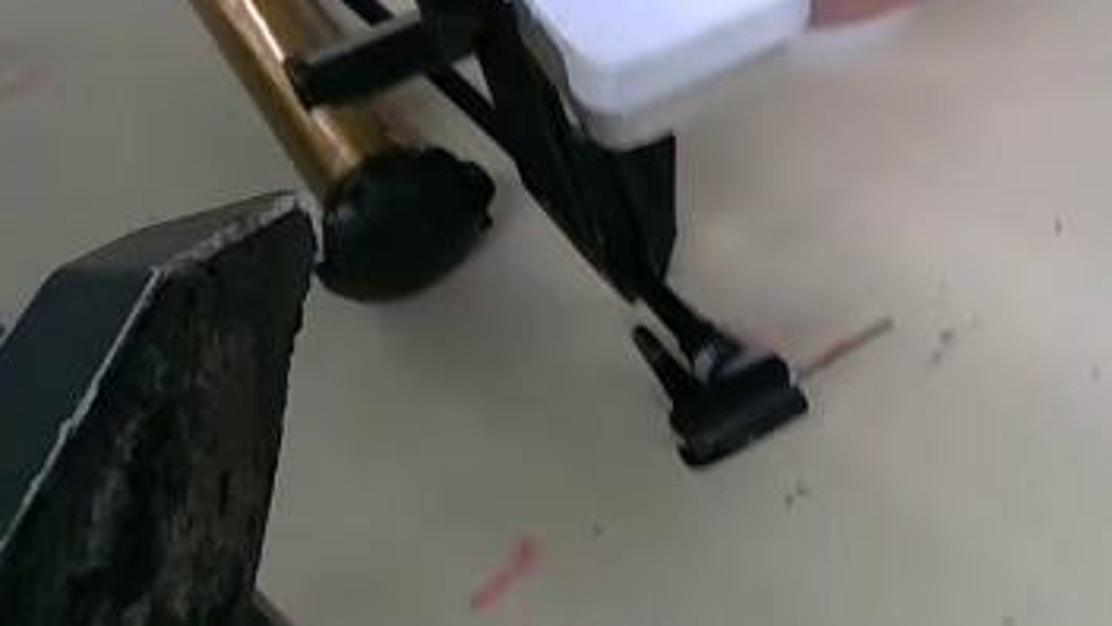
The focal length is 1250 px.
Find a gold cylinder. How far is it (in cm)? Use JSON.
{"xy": [260, 17], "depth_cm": 32.4}
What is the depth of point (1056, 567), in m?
0.279
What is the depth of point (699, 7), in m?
0.216
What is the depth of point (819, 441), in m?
0.295
